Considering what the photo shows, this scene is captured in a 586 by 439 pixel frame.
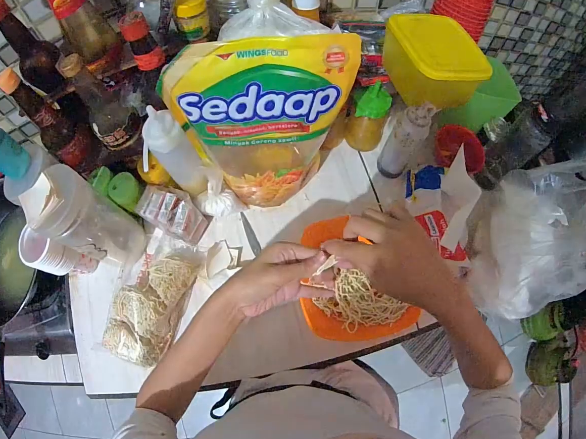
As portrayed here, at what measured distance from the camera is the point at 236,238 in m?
0.487

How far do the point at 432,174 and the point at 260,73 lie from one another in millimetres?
317

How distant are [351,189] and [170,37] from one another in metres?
0.369

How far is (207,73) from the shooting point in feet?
0.882

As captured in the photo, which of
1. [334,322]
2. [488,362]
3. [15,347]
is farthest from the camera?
[15,347]

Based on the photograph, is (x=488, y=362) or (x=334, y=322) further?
(x=334, y=322)

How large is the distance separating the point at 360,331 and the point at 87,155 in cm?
49.3

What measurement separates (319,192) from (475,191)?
248 mm

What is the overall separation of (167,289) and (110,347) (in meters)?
0.129

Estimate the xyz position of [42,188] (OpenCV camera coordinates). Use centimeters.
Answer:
(-28.4, -3.8, 26.9)

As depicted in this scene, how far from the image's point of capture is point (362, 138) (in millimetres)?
517

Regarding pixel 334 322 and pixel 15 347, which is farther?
pixel 15 347

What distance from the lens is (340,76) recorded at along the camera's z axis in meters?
0.293

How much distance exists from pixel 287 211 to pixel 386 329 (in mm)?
239

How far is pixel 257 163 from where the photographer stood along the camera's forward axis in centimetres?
53.3

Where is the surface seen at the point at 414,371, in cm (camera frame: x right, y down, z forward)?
(54.7, 66.9, 118.2)

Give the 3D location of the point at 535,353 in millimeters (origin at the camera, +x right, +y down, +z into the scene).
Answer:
(1307, 697, 1159)

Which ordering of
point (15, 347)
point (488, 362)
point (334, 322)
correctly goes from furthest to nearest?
point (15, 347)
point (334, 322)
point (488, 362)

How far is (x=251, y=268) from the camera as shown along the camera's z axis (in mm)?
309

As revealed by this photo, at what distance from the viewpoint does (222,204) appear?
47.2cm

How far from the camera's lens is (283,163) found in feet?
1.659

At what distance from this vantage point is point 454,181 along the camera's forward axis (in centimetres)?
40.0
